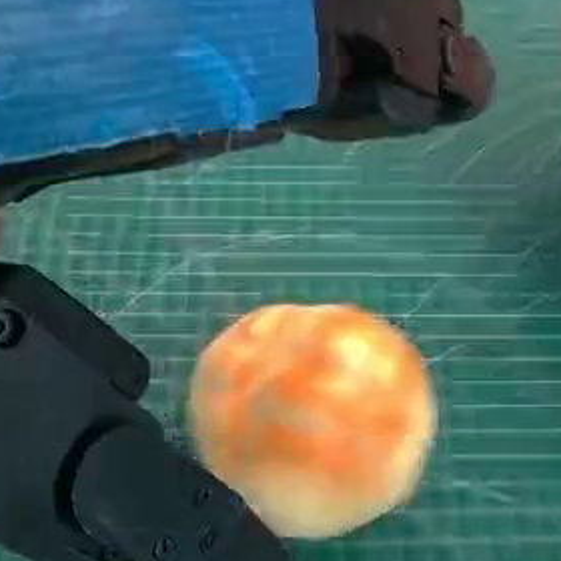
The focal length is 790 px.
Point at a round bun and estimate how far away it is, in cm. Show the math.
Position in the image: (313, 399)
Endpoints: (232, 327), (405, 500)
Apparent size = √((405 − 232)² + (500 − 327)²) = 245 px
Real size ≈ 7.5 cm
Depth = focal length × real size ÷ apparent size = 790 × 7.5 ÷ 245 = 24.2 cm
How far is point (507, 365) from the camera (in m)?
0.291
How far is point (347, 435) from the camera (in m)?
0.221
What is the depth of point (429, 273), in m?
0.314
